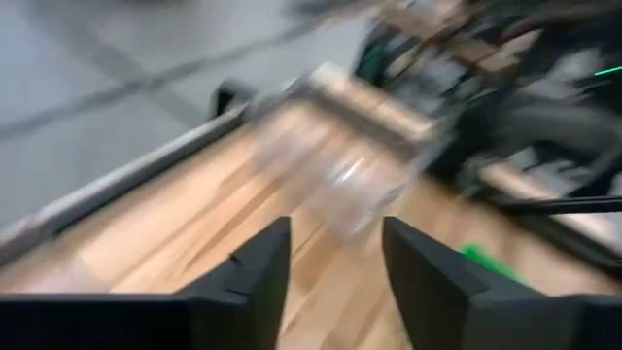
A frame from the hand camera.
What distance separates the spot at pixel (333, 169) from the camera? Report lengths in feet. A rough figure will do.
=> 2 ft
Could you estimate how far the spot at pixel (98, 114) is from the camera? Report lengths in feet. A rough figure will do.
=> 6 ft
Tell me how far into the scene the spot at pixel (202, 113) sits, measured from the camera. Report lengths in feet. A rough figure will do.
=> 7 ft
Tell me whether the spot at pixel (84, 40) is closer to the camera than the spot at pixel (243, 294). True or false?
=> false
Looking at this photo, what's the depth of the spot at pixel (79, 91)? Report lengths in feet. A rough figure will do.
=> 6 ft
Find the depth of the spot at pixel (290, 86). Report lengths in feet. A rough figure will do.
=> 2 ft
